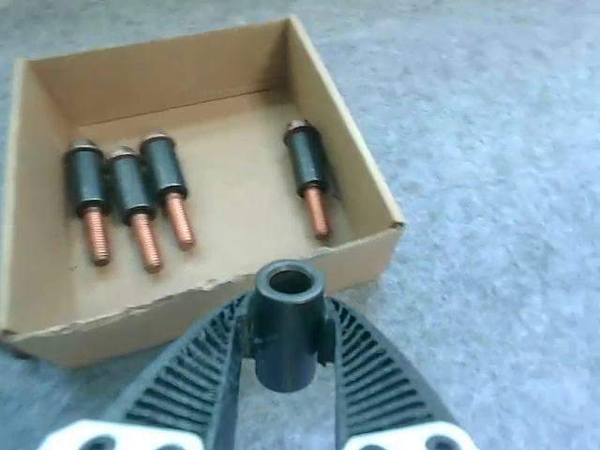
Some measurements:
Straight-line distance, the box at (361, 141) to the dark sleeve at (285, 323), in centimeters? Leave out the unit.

10.8

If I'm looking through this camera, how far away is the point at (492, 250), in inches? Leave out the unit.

8.8

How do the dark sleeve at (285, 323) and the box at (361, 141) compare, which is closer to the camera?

dark sleeve

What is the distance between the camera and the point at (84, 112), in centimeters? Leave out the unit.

25.3

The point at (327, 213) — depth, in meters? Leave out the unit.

0.229

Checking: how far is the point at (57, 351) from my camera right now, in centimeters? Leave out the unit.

16.1

